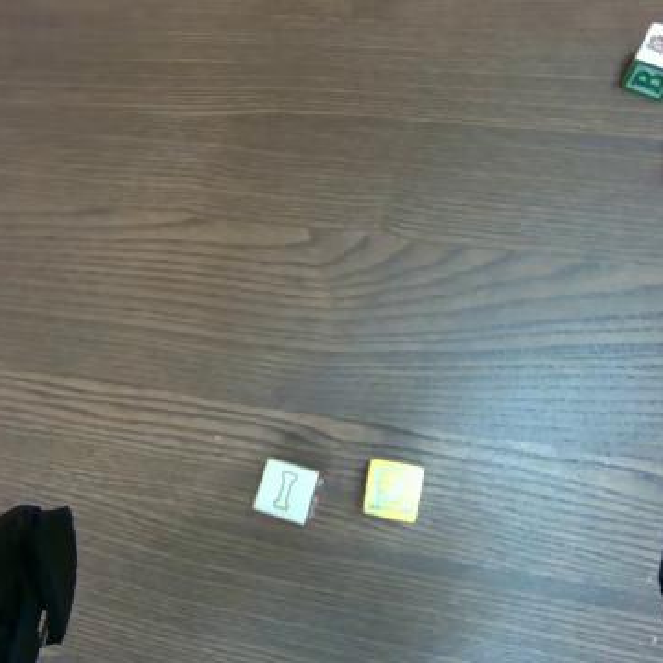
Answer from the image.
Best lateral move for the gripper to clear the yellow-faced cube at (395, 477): left.
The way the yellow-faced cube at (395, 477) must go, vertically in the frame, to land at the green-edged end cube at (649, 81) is up.
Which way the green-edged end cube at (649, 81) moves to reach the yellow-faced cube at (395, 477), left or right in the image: left.
